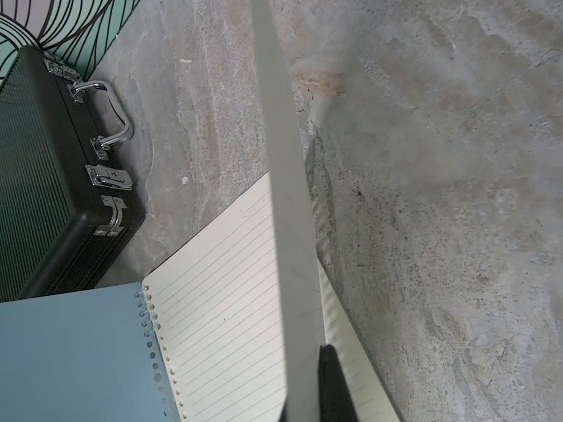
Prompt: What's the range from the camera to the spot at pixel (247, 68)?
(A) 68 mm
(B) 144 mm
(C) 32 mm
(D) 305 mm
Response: (D)

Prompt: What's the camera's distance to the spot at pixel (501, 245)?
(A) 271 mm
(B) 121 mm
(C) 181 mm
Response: (C)

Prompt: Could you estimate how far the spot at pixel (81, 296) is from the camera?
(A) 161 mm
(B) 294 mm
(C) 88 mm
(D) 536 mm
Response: (B)

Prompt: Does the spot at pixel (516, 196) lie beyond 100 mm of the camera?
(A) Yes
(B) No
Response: (A)

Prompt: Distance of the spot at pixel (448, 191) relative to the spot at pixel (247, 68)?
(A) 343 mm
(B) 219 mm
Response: (B)

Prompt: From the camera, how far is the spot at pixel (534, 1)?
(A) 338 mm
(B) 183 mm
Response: (B)

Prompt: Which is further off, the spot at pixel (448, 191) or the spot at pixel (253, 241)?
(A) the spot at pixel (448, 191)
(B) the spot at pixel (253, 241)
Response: (B)

